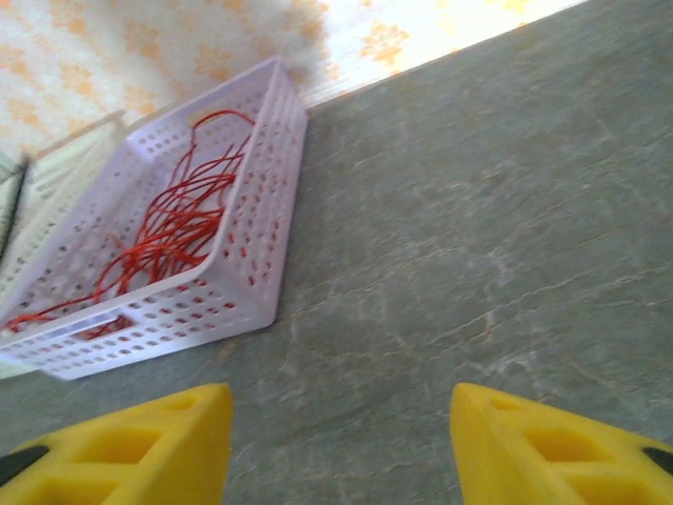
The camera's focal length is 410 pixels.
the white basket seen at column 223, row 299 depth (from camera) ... 0.27 metres
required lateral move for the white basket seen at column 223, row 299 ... left
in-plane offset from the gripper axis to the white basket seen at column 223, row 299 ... left: 0.08 metres, down: 0.08 metres
